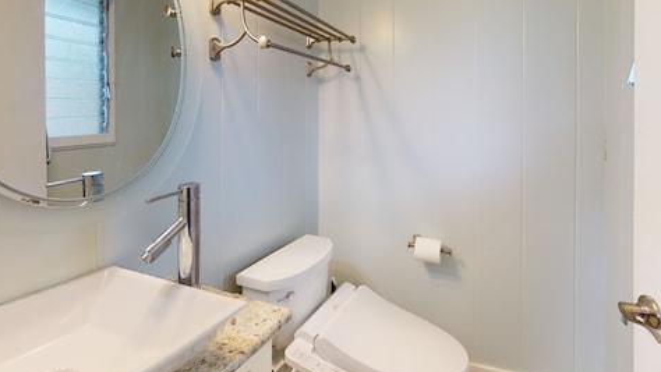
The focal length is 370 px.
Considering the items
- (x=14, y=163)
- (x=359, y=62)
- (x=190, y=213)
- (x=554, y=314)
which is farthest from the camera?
(x=359, y=62)

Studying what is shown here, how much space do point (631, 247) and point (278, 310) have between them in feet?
4.18

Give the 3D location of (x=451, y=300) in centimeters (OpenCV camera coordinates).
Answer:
(59, 56, 176)

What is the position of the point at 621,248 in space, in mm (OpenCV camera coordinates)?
(1114, 240, 1353)

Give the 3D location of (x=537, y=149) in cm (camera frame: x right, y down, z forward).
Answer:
(91, -16, 158)

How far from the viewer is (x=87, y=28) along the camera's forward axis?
913 mm

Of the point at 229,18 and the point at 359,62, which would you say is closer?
the point at 229,18

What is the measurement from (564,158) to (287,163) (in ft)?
3.97

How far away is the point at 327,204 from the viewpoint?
6.57 ft

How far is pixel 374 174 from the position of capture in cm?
189

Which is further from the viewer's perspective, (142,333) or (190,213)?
(190,213)

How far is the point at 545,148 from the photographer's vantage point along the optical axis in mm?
1564

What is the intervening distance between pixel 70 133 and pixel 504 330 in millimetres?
1804

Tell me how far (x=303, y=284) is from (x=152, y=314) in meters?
0.63

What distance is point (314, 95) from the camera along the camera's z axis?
1.94 metres

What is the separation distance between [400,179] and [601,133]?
87 cm

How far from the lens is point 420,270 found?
1818 mm

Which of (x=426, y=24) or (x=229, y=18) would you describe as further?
(x=426, y=24)

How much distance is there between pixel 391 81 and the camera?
1831 mm

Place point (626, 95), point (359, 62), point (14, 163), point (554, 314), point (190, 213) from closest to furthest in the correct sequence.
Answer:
point (14, 163) → point (190, 213) → point (626, 95) → point (554, 314) → point (359, 62)

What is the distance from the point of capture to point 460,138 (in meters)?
1.71

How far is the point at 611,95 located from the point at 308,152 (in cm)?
133

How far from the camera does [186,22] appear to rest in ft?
3.79
